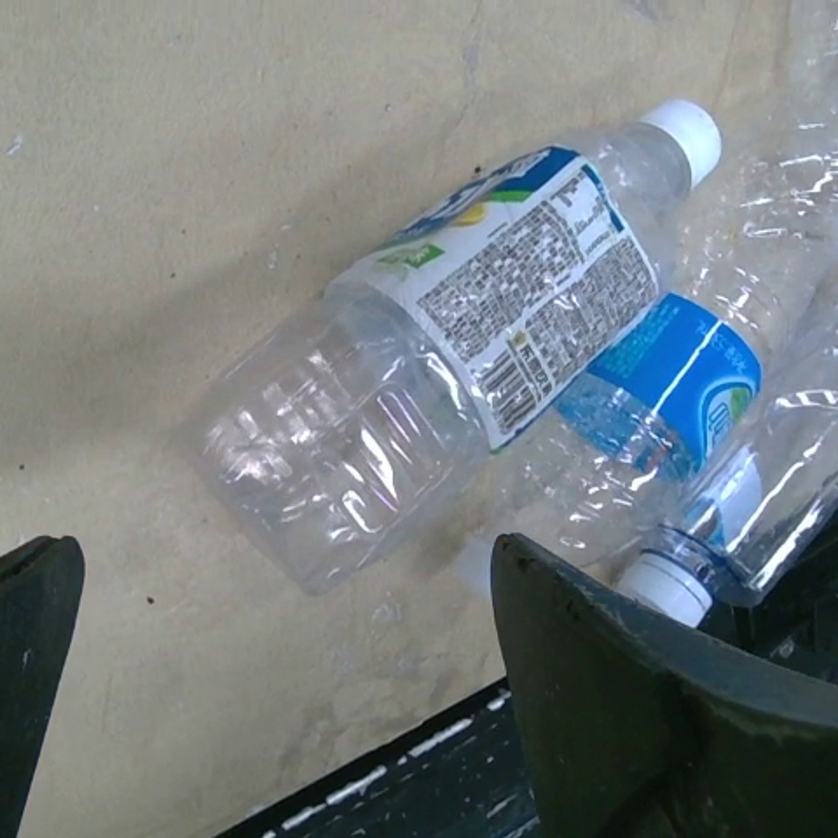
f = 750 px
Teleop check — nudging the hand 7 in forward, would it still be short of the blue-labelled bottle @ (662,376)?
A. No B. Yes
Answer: A
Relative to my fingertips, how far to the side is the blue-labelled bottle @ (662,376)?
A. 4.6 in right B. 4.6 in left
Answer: A
